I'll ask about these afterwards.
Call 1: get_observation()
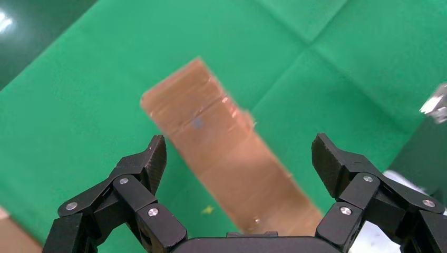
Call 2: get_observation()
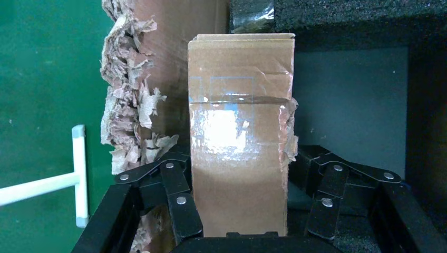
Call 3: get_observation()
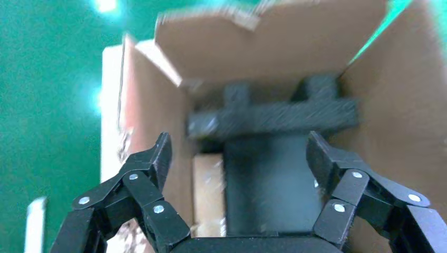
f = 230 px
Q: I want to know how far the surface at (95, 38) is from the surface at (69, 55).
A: roughly 2.5 inches
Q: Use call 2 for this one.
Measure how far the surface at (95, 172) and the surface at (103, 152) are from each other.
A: Roughly 1.6 inches.
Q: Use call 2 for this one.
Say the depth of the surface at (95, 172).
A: Roughly 14.9 inches.
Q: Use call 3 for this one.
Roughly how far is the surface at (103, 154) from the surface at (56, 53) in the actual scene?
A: I get 9.5 inches.
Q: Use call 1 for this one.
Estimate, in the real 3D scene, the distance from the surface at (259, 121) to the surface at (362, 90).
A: My estimate is 7.8 inches.
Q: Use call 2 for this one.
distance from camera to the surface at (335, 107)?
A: Its depth is about 12.7 inches.
